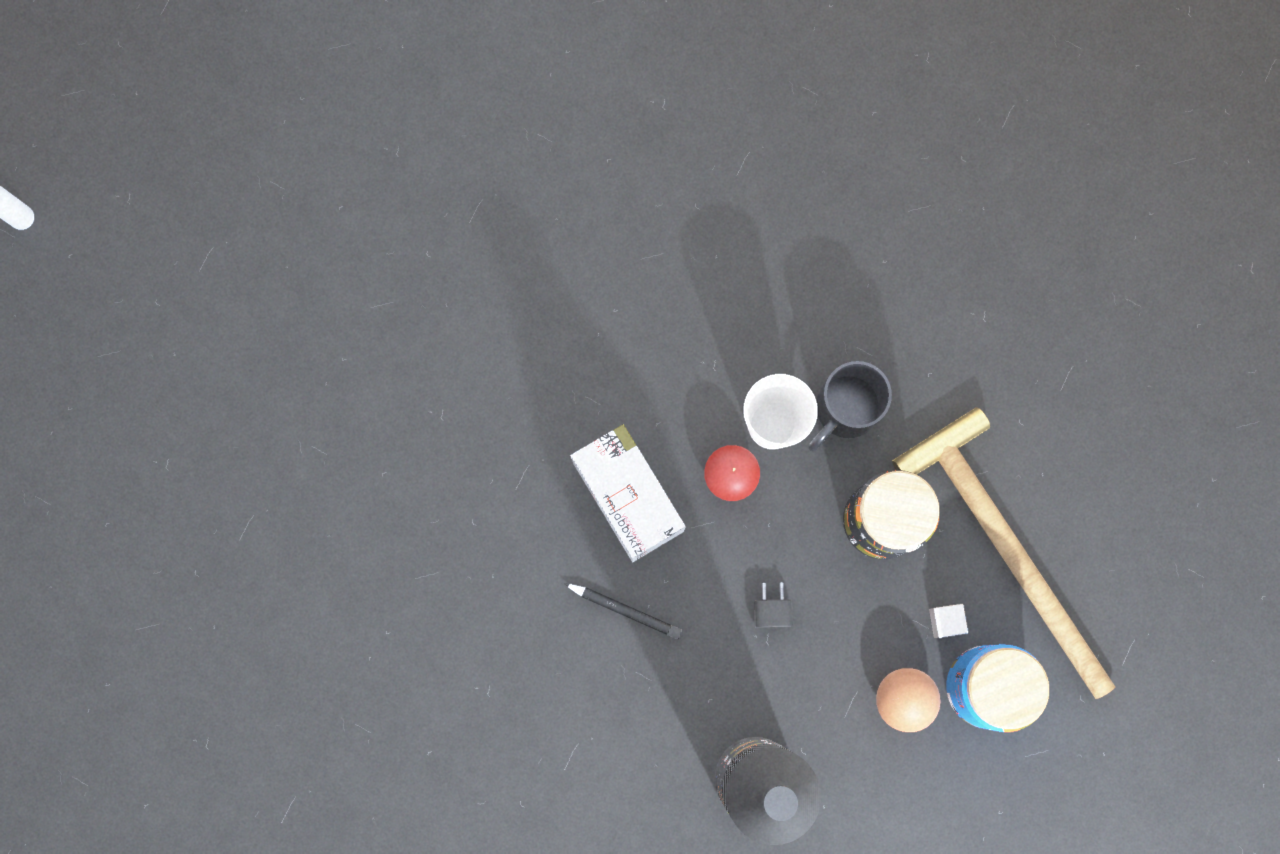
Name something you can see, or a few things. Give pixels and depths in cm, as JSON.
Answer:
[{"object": "cup", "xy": [780, 411], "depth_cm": 179.7}, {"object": "plug", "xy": [773, 610], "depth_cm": 174.4}]

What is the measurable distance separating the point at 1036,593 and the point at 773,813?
468mm

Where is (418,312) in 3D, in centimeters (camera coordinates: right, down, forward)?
(-24.6, -12.7, 181.7)

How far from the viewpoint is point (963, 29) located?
1.865 metres

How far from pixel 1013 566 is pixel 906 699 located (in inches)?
7.62

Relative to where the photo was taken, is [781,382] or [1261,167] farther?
[1261,167]

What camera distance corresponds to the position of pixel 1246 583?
1775 mm

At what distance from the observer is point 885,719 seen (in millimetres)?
1714

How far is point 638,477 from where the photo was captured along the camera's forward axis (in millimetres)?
1720

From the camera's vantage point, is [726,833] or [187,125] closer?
[726,833]

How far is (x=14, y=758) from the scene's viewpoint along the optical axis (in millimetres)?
1747

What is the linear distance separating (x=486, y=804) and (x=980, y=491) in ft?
2.058

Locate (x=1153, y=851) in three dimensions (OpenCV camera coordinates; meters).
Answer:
(0.545, 0.451, 1.734)

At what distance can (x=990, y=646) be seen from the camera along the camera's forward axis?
1.680 metres

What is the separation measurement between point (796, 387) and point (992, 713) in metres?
0.388

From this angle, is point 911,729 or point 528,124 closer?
point 911,729

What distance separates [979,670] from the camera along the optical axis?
1650 mm

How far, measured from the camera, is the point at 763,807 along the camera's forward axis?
1.452 m
